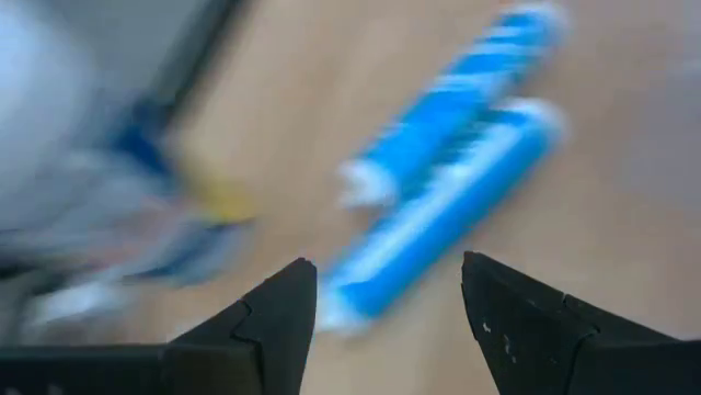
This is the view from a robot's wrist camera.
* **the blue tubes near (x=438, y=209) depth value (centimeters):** 24
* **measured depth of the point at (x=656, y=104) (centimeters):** 29
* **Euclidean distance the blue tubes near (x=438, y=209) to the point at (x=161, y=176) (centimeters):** 17
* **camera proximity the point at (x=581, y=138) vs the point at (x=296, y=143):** point at (x=581, y=138)
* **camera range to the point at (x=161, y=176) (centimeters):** 21
